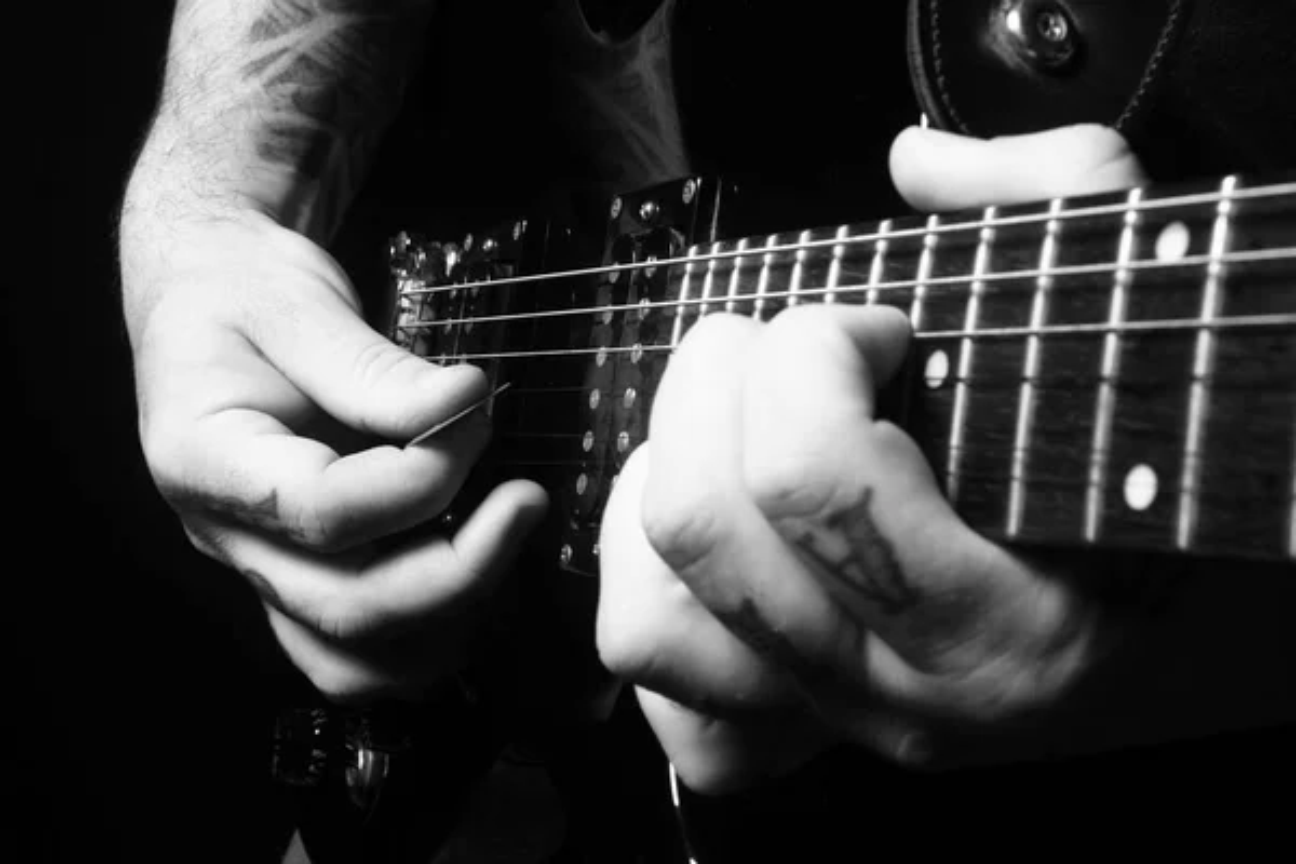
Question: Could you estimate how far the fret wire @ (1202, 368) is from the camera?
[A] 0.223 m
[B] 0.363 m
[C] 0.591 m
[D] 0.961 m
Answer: [A]

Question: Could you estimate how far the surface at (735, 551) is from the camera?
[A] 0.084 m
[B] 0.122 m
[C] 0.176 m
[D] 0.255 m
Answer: [D]

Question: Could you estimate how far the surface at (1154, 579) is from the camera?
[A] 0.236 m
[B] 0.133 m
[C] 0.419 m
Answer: [A]

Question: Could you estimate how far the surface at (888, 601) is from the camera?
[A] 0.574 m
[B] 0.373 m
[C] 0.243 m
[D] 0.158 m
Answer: [C]

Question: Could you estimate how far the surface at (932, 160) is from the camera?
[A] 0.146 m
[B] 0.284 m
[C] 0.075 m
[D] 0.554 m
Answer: [B]

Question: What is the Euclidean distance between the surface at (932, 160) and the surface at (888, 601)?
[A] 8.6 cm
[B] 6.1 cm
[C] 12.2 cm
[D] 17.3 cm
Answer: [A]

